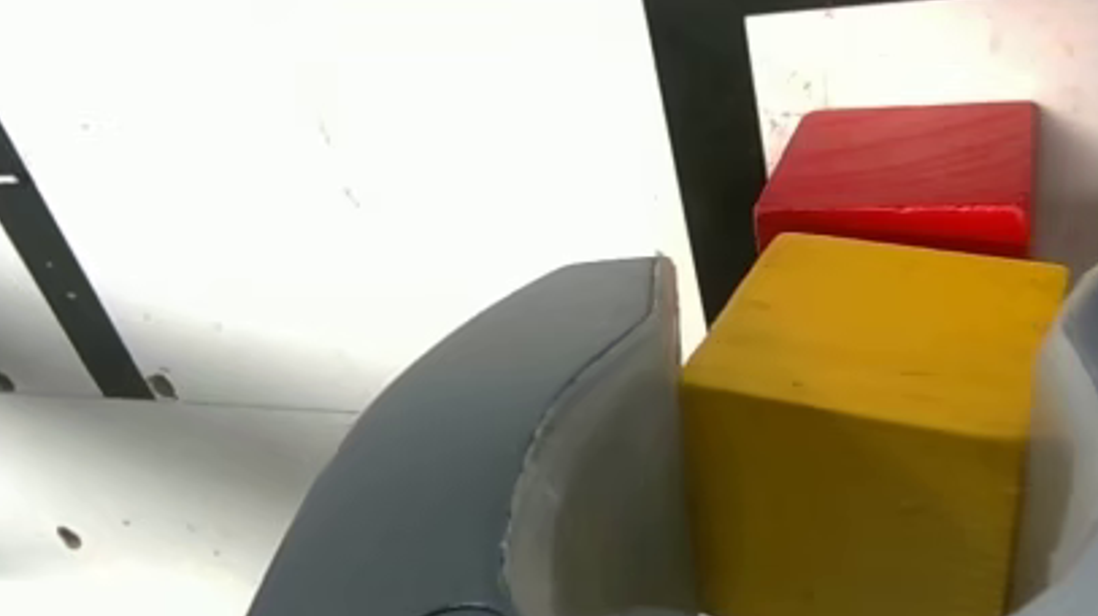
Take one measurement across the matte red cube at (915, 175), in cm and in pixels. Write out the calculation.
Actual size ≈ 4.0 cm
Opposite edges: (773, 171), (1032, 180)
Size in pixels = √((1032 − 773)² + (180 − 171)²) = 259 px
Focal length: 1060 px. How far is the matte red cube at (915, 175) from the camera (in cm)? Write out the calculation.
Depth = focal length × actual size / size in pixels = 1060 × 4.0 / 259 = 16.4 cm
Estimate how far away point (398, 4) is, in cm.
20.2
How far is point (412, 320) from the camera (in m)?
0.25
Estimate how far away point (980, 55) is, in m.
0.17
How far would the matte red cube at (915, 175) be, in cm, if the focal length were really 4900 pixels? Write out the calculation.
Depth = focal length × actual size / size in pixels = 4900 × 4.0 / 259 = 75.7 cm
